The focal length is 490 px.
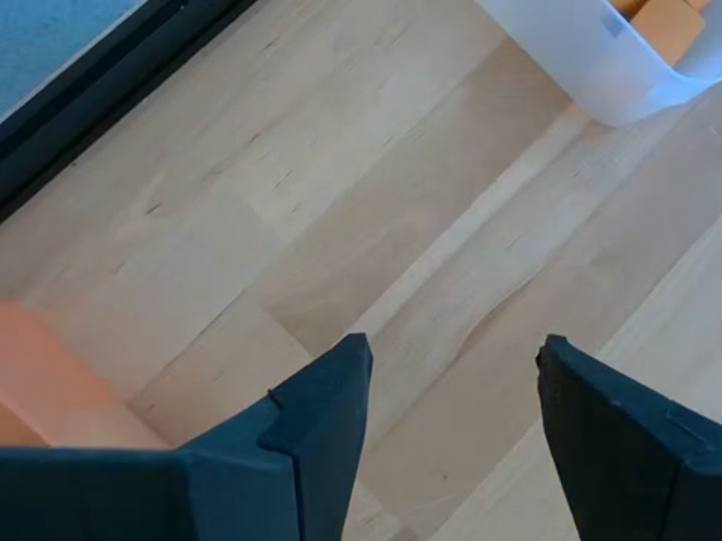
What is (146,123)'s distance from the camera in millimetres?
248

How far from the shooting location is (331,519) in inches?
3.05

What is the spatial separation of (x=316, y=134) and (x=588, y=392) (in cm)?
20.1

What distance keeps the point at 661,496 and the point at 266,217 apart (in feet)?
0.683

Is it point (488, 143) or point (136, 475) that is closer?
point (136, 475)

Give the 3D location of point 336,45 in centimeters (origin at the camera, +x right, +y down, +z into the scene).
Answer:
(-1.2, -11.5, 25.3)

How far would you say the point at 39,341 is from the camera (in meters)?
0.218

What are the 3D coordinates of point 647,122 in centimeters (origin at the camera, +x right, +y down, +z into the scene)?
(15.1, -7.8, 24.3)

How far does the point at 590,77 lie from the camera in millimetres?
220

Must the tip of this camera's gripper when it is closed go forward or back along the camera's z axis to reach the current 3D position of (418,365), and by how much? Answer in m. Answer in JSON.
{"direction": "forward", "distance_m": 0.120}

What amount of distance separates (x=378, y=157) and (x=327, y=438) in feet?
0.623

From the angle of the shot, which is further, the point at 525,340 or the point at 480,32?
the point at 480,32

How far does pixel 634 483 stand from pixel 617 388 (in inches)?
0.61

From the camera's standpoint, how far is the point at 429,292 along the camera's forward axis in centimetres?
23.3

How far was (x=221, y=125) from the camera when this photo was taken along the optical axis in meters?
0.248

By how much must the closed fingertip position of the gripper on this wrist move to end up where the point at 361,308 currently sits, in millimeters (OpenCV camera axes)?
(-20, -2, 125)

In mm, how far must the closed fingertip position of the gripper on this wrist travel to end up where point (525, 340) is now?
135

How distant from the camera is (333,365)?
8.8 centimetres

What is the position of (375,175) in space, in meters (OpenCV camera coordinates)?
(0.008, -0.047, 0.242)

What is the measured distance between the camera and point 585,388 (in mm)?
76

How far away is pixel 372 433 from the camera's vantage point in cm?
22.4

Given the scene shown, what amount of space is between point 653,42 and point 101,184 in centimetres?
27.9

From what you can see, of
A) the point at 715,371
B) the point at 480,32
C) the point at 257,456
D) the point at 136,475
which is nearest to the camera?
the point at 136,475

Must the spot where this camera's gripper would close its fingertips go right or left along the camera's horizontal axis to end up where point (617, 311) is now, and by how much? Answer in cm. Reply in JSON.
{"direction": "right", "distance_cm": 10.6}

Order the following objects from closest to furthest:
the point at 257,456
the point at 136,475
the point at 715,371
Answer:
the point at 136,475
the point at 257,456
the point at 715,371

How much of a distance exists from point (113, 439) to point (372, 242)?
13.4 centimetres
